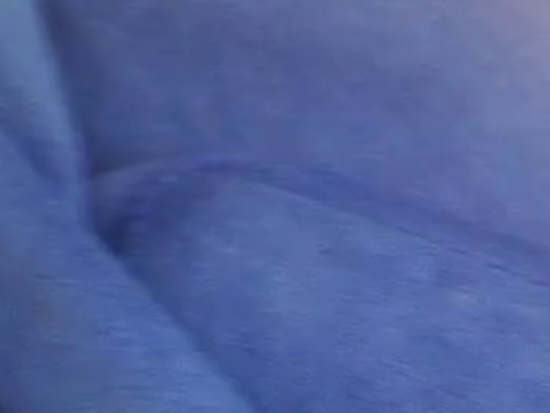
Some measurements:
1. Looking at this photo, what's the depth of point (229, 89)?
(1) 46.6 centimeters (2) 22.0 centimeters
2
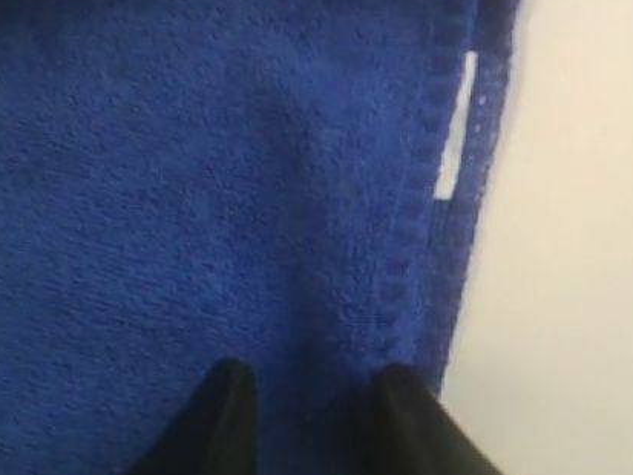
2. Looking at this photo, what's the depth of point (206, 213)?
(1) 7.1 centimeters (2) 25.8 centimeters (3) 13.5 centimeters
3
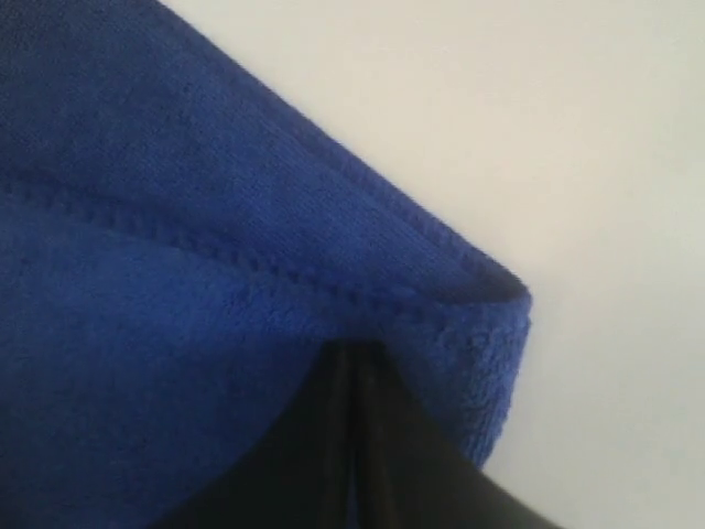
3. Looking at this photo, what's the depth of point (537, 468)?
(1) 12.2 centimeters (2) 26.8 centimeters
1
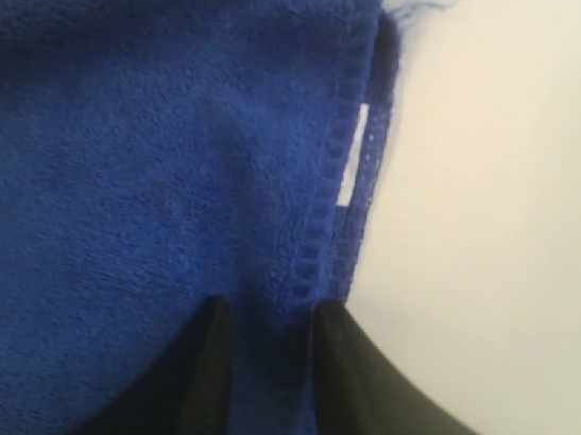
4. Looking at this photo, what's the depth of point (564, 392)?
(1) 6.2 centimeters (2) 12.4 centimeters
2
